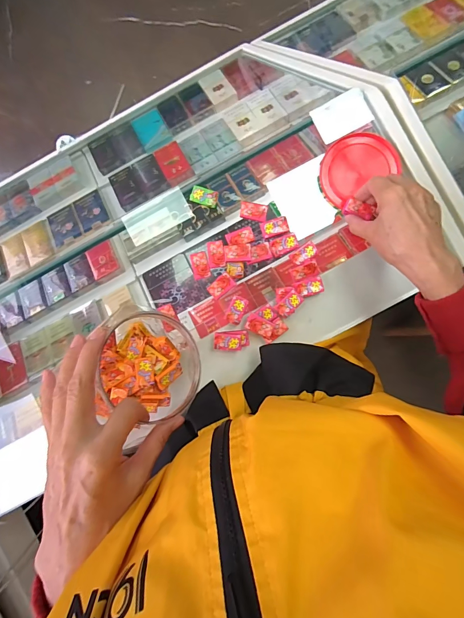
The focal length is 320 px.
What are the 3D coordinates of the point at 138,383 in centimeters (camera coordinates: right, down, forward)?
(-10.9, 8.5, 38.0)

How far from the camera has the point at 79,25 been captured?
3.812 feet

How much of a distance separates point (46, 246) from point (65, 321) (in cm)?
17.9

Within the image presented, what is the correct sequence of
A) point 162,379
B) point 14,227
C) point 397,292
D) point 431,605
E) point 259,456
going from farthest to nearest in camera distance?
1. point 14,227
2. point 397,292
3. point 162,379
4. point 259,456
5. point 431,605

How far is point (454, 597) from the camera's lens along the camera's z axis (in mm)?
142

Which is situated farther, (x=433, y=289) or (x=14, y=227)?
(x=14, y=227)

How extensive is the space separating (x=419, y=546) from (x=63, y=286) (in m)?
0.64

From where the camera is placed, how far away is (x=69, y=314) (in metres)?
0.61

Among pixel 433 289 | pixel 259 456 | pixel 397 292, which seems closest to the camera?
pixel 259 456

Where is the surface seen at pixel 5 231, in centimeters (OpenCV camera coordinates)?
(-48.8, -17.1, 67.2)

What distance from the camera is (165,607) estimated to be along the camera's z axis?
17.7 cm

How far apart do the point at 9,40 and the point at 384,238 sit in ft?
5.13

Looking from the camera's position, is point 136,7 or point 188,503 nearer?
point 188,503

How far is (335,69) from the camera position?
1.608 feet

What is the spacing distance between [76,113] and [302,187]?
106.9 centimetres

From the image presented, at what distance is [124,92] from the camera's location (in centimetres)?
124.6

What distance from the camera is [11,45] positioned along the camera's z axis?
111.7 centimetres

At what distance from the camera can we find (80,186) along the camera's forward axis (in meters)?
0.68

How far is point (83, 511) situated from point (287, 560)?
15.0cm

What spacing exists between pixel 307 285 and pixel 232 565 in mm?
313

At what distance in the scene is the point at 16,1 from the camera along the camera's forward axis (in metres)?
1.10

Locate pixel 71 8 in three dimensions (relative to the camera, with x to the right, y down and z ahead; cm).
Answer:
(-62.0, -116.1, 114.3)

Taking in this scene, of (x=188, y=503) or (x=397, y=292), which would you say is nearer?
(x=188, y=503)
